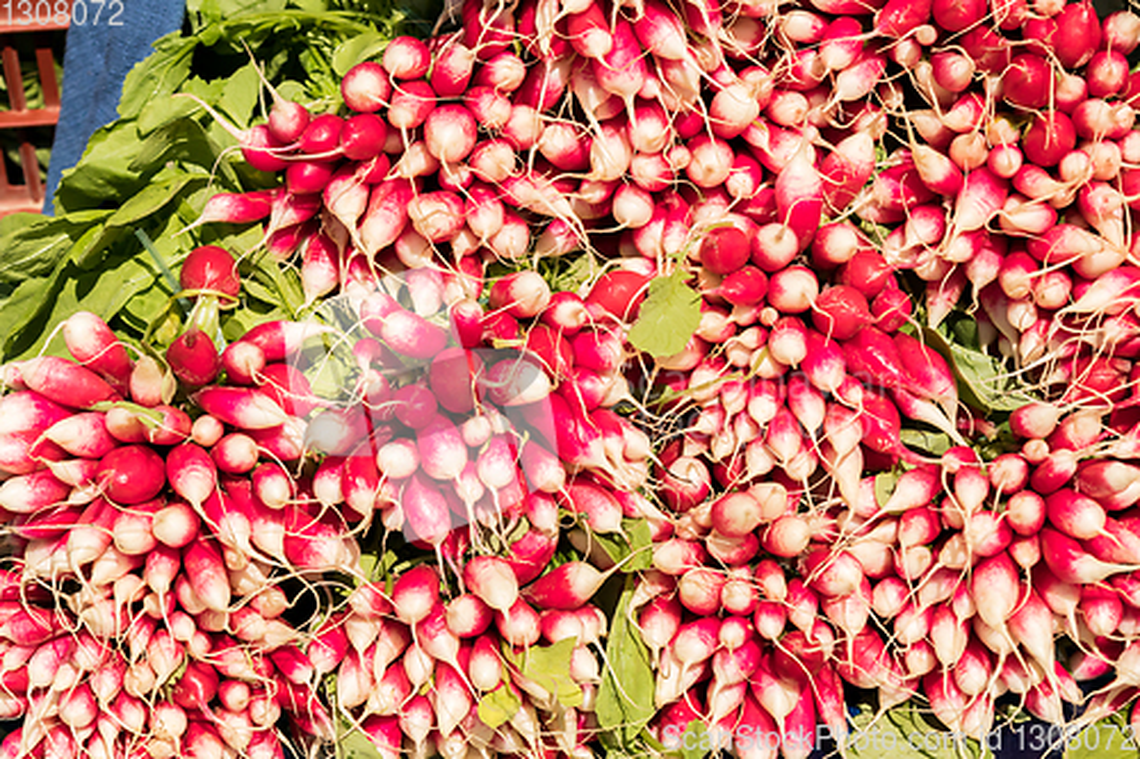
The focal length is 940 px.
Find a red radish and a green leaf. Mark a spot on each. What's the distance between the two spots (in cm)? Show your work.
Red radish: pixel (240, 406), depth ≈ 42.4 cm
Green leaf: pixel (625, 680), depth ≈ 47.7 cm
Difference in the image plane ≈ 22.5 cm
Depth difference = 47.7 − 42.4 = 5.3 cm
Total distance = √(difference in the image plane² + depth difference²) = √(22.5² + 5.3²) = 23.1 cm
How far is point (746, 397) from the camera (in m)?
0.47
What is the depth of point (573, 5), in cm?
41.6
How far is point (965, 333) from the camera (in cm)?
50.6
